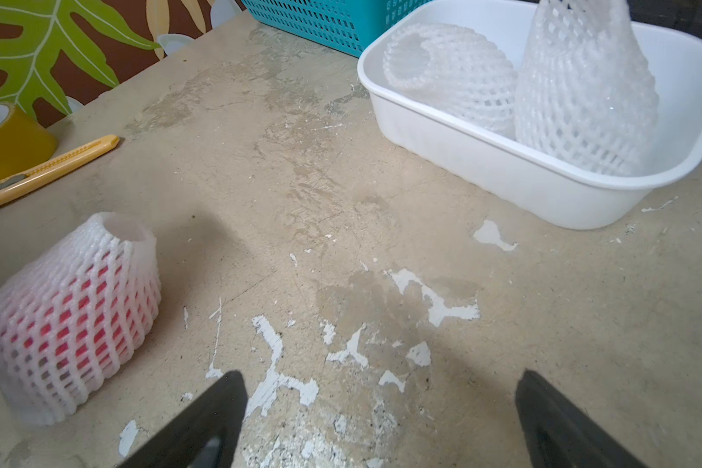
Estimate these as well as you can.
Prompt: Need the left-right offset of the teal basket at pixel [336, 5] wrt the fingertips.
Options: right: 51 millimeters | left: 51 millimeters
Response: left: 51 millimeters

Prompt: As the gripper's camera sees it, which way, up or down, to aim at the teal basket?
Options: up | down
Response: up

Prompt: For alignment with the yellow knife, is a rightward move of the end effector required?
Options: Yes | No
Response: No

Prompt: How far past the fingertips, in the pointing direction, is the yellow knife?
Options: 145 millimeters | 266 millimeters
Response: 266 millimeters

